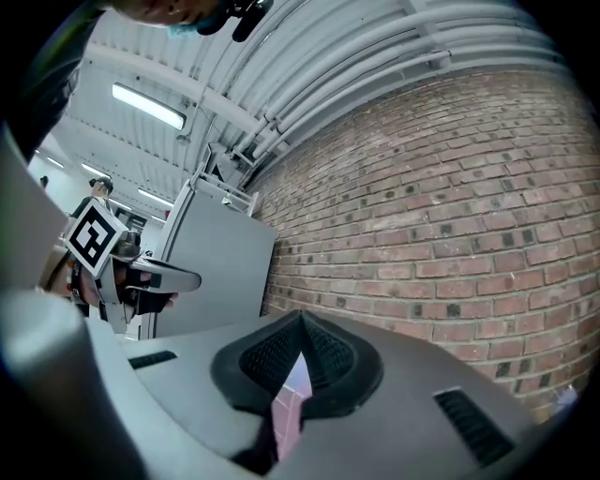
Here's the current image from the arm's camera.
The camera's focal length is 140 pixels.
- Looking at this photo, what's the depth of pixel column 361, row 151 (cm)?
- 69.0 centimeters
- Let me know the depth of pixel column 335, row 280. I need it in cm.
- 55.0 centimeters
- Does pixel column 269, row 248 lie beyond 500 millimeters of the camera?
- yes
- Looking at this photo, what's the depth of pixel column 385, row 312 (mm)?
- 382 millimeters
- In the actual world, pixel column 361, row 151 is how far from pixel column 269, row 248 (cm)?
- 76.8 centimeters
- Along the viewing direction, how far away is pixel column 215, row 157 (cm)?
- 166.6 centimeters
